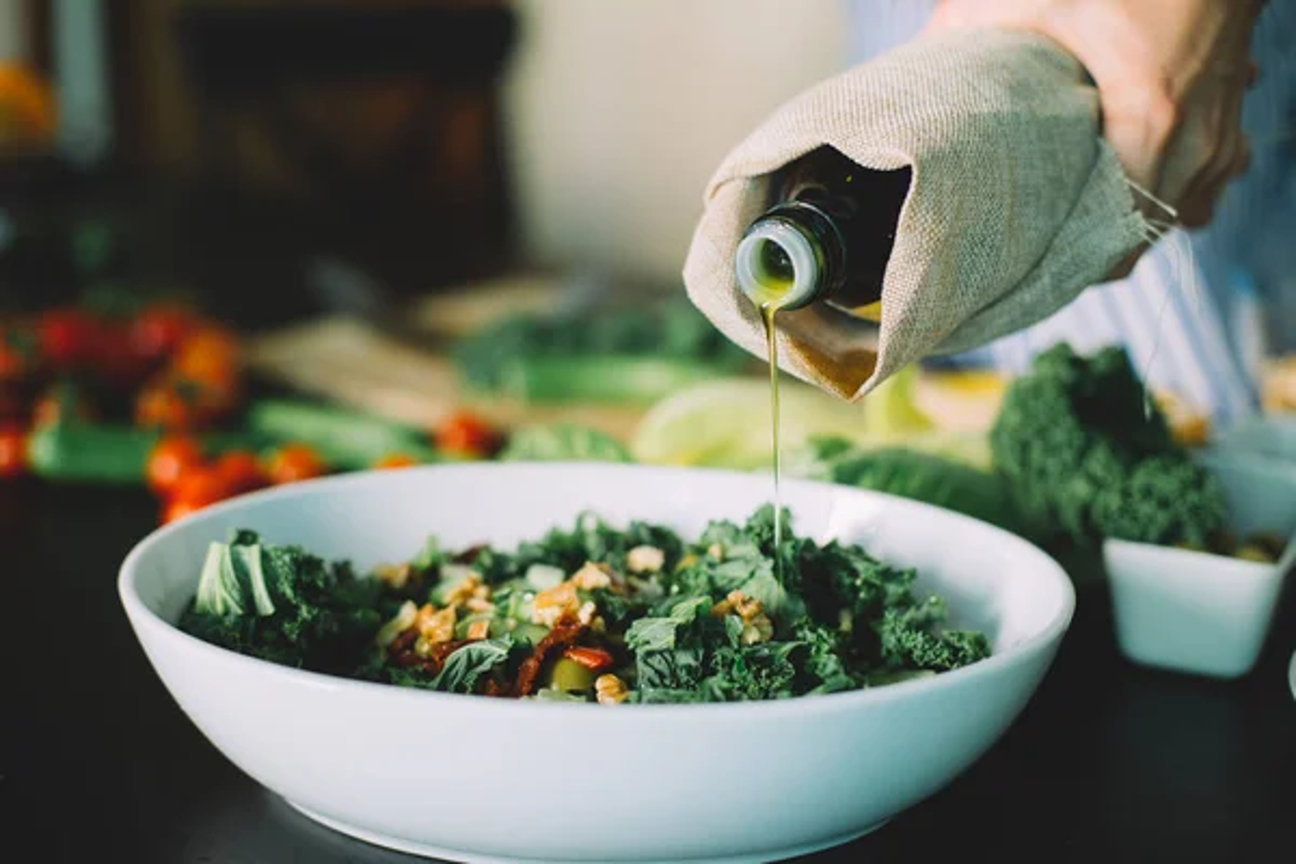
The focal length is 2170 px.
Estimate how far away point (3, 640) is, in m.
0.761
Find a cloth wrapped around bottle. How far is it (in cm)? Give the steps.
Pixel: (957, 212)
Edges: (698, 307), (1100, 135)
Size in pixels = sqrt((1100 - 698)^2 + (307 - 135)^2) = 437 px
Actual size: about 12.9 cm
Distance from the camera = focal length * actual size / size in pixels = 2170 * 12.9 / 437 = 64.1 cm
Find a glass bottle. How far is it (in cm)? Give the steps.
Pixel: (824, 236)
Edges: (759, 305), (899, 169)
Size in pixels = sqrt((899 - 759)^2 + (305 - 169)^2) = 195 px
Actual size: about 5.7 cm
Distance from the camera = focal length * actual size / size in pixels = 2170 * 5.7 / 195 = 63.4 cm
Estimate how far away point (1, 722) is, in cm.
68.4
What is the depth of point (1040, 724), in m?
0.676
